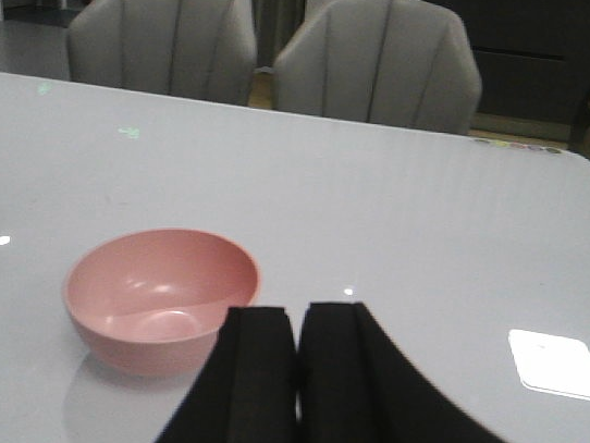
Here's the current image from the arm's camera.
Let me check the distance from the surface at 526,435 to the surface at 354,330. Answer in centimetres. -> 33cm or so.
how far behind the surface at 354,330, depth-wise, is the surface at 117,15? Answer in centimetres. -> I'd say 123cm.
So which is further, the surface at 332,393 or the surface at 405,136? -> The surface at 405,136 is deeper.
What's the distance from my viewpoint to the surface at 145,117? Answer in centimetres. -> The depth is 83cm.
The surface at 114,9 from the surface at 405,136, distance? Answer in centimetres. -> Somewhere around 87cm.
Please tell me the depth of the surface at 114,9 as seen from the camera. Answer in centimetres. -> Estimated at 132cm.
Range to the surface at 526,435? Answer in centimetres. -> Somewhere near 37cm.
